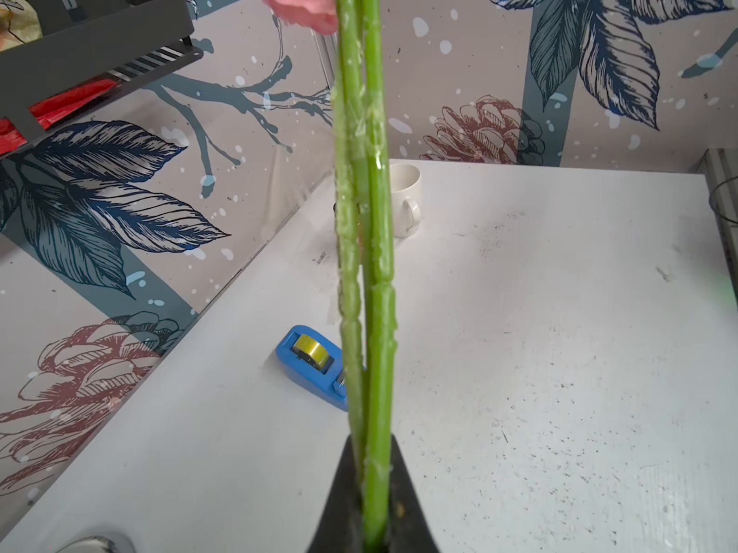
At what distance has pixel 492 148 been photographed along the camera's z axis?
70.9cm

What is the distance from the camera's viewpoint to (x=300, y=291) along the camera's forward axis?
537 mm

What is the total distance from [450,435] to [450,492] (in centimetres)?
5.0

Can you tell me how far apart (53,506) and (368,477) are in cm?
55.3

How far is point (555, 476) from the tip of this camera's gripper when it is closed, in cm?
29.9

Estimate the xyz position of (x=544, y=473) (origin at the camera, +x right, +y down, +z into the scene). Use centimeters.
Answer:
(16.9, 17.7, 30.3)

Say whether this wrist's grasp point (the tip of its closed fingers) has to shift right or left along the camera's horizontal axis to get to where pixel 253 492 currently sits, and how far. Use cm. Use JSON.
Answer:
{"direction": "left", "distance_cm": 12.8}

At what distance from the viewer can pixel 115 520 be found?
1.185 feet

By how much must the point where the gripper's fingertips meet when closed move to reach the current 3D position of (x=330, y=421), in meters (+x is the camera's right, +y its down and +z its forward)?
(-0.046, 0.116, 0.283)

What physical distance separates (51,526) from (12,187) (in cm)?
37.9

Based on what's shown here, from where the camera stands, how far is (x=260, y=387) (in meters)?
0.43

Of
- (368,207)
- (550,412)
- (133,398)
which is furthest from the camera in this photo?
(133,398)

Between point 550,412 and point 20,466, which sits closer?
point 550,412

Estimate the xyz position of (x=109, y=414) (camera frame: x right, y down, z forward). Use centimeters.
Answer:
(-40.4, 20.0, 48.7)

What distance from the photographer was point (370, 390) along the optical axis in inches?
2.63

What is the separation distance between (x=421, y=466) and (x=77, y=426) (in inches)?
19.58

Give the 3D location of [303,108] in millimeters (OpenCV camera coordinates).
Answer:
(-152, -367, 717)

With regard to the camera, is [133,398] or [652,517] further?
[133,398]

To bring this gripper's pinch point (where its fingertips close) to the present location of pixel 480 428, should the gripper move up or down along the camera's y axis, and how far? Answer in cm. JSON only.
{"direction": "down", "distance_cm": 10.5}

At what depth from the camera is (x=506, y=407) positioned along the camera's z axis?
0.35 meters

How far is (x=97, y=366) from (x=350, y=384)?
0.57 meters

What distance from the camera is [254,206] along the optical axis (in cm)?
65.4

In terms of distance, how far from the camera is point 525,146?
672 millimetres

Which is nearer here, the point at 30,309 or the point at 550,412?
the point at 550,412

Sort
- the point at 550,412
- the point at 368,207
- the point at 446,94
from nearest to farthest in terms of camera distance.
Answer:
the point at 368,207, the point at 550,412, the point at 446,94

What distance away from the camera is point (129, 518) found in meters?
0.36

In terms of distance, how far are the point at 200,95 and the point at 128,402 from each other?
0.47 metres
